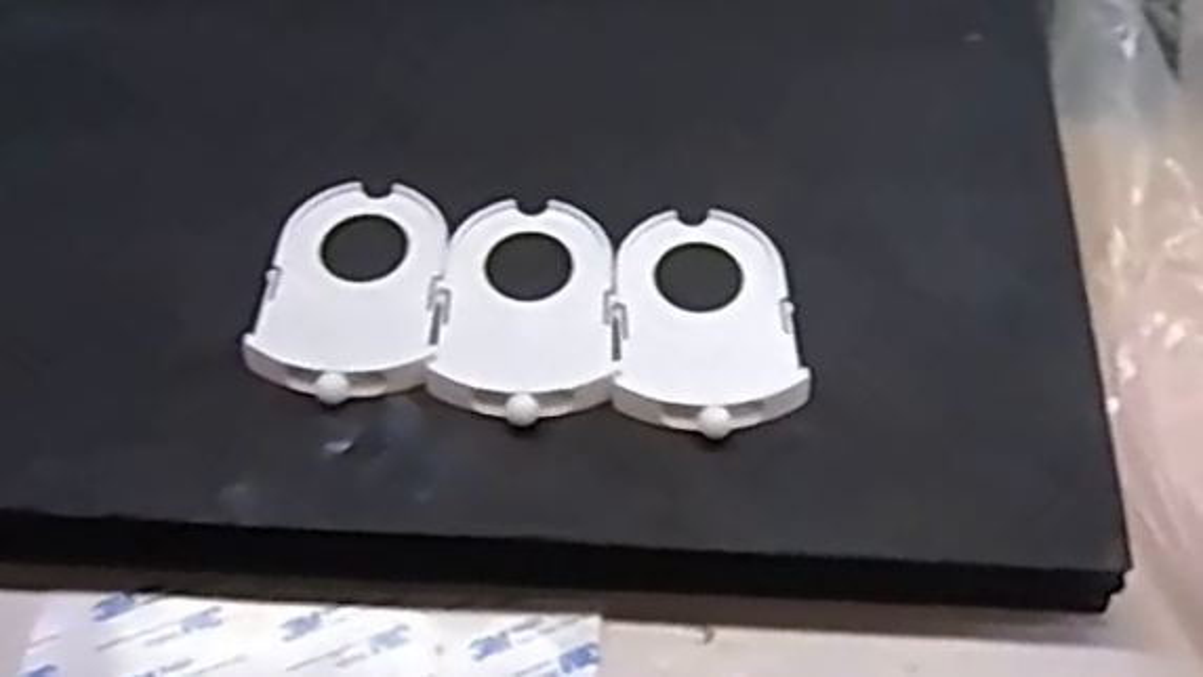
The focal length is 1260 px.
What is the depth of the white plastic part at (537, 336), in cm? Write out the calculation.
Opposite edges: (514, 200), (514, 424)
Physical size: about 7.2 cm
Size in pixels = 424 - 200 = 224 px
Distance from the camera = focal length * physical size / size in pixels = 1260 * 7.2 / 224 = 40.5 cm
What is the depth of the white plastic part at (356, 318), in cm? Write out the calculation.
Opposite edges: (342, 183), (341, 402)
Physical size: about 7.1 cm
Size in pixels = sqrt((342 - 341)^2 + (402 - 183)^2) = 219 px
Distance from the camera = focal length * physical size / size in pixels = 1260 * 7.1 / 219 = 40.8 cm
